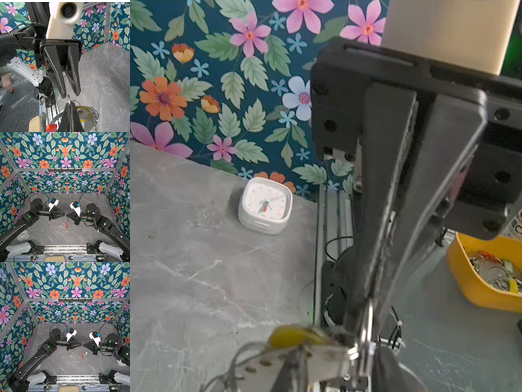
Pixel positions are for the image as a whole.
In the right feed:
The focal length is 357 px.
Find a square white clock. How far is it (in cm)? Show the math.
Pixel: (265, 204)
Edges: (239, 198), (291, 213)
Span in the image = sqrt((291 - 239)^2 + (213 - 198)^2) = 54 px
Real span ≈ 9.5 cm
Depth = focal length * real span / span in the image = 357 * 9.5 / 54 = 62.8 cm
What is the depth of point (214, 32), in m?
0.648
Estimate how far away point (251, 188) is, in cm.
65.9
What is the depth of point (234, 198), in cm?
67.6
